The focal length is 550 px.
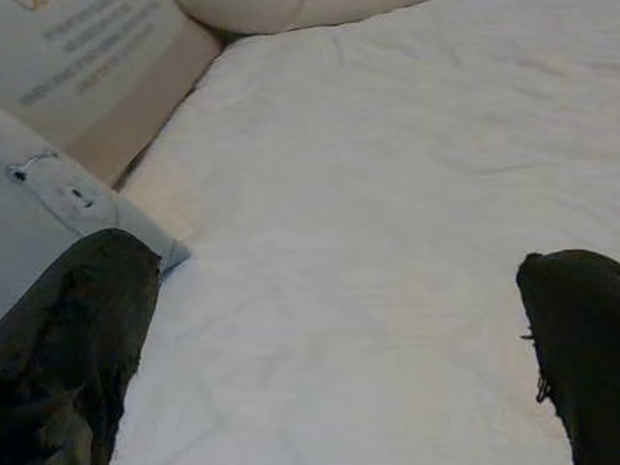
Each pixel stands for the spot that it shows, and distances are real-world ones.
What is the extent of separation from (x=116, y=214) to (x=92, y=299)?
1.148ft

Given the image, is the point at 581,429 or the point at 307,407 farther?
the point at 307,407

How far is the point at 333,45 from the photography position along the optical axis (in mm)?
892

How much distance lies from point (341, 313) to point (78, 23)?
487 millimetres

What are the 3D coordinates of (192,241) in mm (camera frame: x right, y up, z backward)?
(-108, -9, -500)

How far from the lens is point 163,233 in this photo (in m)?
0.452

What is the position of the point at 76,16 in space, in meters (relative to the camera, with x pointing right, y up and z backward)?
(-0.276, 0.255, -0.631)

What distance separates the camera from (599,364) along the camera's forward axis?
0.079 meters

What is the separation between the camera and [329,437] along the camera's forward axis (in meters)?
0.308

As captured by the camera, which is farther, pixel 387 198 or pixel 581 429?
pixel 387 198

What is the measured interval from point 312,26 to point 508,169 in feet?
2.083

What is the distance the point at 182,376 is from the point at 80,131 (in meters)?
0.331

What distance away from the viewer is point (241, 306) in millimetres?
412

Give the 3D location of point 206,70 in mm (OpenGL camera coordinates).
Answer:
(-179, 281, -940)

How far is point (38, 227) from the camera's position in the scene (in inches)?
13.50

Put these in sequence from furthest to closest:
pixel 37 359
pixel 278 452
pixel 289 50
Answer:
pixel 289 50 → pixel 278 452 → pixel 37 359

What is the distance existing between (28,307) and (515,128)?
1.823 feet

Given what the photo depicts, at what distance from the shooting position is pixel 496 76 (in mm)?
669

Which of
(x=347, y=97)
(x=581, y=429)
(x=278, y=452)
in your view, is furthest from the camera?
(x=347, y=97)

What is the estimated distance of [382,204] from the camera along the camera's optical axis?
0.491 meters

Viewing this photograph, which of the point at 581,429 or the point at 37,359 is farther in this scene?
the point at 581,429

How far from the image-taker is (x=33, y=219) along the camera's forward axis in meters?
0.341
